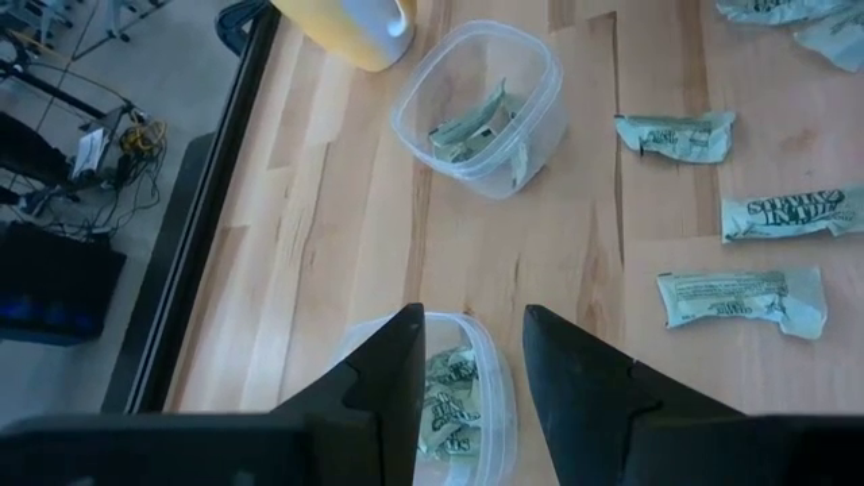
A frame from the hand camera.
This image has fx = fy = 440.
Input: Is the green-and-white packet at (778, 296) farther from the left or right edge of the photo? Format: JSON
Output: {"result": "left"}
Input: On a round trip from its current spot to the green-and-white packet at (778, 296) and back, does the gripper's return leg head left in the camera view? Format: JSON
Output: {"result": "yes"}
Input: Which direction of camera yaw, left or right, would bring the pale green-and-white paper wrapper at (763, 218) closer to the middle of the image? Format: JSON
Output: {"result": "right"}
